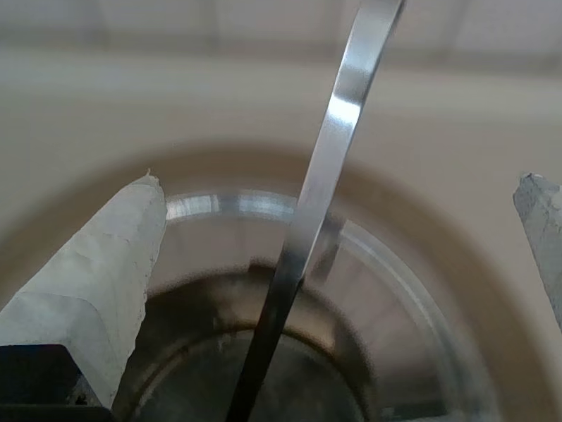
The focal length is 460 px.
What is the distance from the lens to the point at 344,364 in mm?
218

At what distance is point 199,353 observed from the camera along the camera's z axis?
0.221 m

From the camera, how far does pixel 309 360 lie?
0.219 m

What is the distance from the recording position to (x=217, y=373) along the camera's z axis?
217mm

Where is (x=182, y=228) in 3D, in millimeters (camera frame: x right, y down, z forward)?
(-53, 10, 252)

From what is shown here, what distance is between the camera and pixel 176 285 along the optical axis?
9.28 inches

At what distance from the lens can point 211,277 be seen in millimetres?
238

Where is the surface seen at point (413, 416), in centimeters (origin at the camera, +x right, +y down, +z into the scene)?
(6.1, 9.4, 20.5)

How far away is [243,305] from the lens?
0.764 ft

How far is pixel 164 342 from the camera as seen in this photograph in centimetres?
22.3

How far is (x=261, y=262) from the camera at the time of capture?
24.3 centimetres
